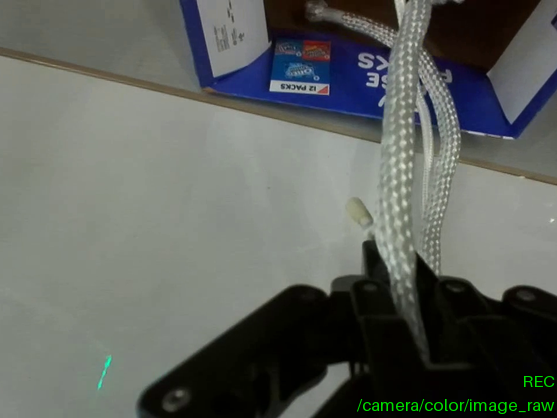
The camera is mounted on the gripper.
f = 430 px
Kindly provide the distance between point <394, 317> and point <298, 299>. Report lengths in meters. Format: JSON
{"estimate_m": 0.028}

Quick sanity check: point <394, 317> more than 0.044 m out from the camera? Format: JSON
{"estimate": true}

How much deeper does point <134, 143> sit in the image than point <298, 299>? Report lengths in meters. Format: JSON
{"estimate_m": 0.189}

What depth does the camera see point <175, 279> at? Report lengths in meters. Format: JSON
{"estimate_m": 0.263}

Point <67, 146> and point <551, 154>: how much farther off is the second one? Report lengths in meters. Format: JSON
{"estimate_m": 0.048}

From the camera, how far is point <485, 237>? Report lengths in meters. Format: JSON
{"estimate_m": 0.303}

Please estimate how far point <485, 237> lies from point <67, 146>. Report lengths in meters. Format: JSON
{"estimate_m": 0.302}

